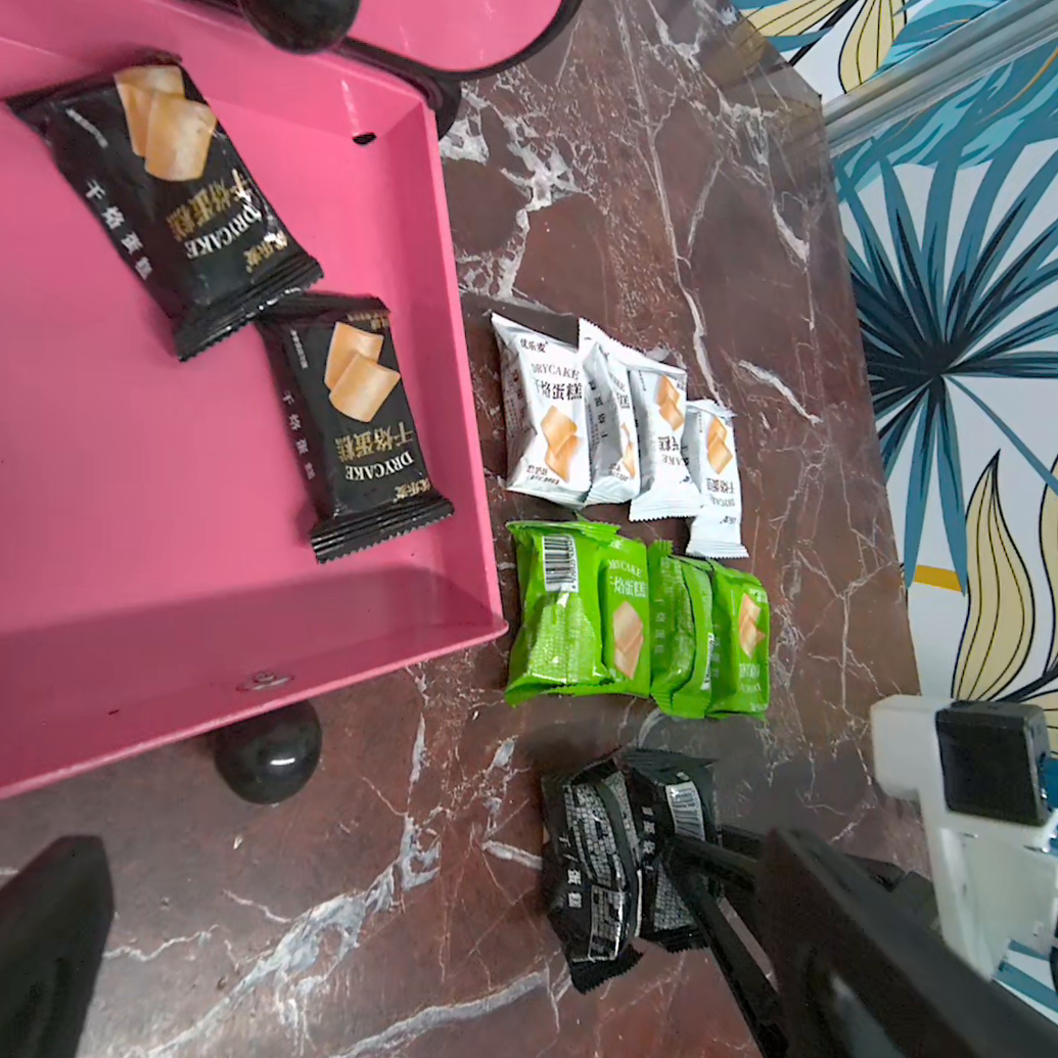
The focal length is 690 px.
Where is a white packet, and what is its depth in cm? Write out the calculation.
Pixel: (547, 425)
Opposite edges: (536, 332), (552, 501)
Apparent span = sqrt((552 - 536)^2 + (501 - 332)^2) = 170 px
True span: about 7.3 cm
Distance from the camera = focal length * true span / apparent span = 690 * 7.3 / 170 = 29.6 cm
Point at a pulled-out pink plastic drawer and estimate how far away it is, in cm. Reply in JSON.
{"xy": [103, 599], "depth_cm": 19.0}
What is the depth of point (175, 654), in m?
0.199
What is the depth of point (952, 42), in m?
0.644
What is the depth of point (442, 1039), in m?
0.241
